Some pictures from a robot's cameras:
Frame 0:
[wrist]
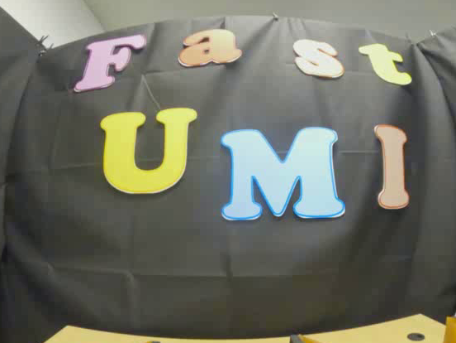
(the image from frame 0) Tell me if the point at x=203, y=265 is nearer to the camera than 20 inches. no
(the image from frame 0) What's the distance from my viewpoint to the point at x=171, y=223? About 33.4 inches from the camera.
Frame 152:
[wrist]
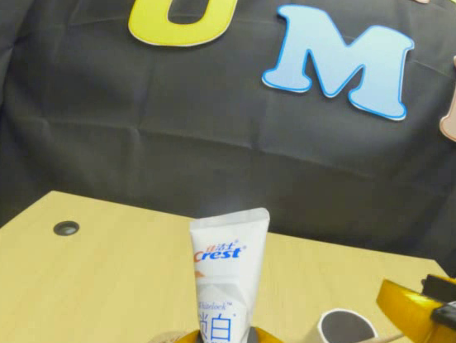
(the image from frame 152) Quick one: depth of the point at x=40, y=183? Somewhere near 30.1 inches.
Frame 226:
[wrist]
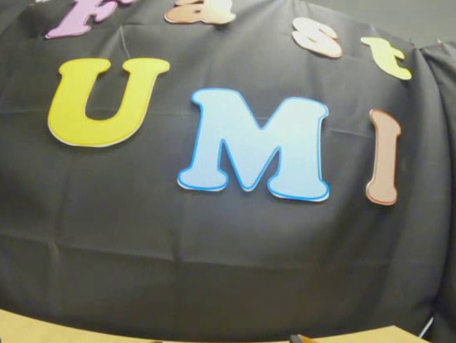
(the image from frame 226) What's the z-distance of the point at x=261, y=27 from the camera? About 35.2 inches.
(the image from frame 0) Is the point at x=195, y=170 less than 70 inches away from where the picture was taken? yes
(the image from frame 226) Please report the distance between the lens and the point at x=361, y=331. Around 24.5 inches.
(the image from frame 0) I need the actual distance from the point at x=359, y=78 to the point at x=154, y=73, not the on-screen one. 34.1 inches or so.
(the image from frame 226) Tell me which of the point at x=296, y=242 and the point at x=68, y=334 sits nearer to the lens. The point at x=68, y=334 sits closer.
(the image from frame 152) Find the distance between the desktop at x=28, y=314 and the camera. Its depth is about 9.3 inches.
